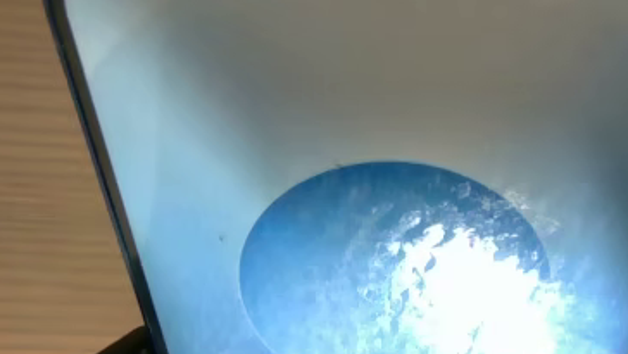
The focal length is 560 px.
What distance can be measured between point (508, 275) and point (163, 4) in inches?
2.19

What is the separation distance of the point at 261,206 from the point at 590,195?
0.04 m

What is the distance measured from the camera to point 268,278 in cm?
8.2

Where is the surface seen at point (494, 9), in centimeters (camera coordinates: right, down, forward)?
(2.0, -1.8, 5.8)

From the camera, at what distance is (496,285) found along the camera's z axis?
0.253ft

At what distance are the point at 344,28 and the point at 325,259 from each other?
3.3 cm

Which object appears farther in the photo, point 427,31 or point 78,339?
point 78,339

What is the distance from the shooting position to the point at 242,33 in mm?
65

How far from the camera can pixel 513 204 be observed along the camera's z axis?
0.231ft

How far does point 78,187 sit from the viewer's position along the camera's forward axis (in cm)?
15.4

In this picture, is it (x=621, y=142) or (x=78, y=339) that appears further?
(x=78, y=339)

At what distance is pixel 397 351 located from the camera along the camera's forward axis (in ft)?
0.28

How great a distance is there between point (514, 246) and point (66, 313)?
0.500 ft

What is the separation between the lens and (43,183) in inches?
6.04

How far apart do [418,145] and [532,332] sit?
3.5 cm

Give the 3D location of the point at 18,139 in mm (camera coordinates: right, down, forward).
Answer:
(-70, -9, 146)

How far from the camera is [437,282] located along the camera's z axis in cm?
7.8

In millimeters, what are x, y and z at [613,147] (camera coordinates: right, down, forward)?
(37, -4, 64)

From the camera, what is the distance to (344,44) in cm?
6.3

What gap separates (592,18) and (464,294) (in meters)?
0.04
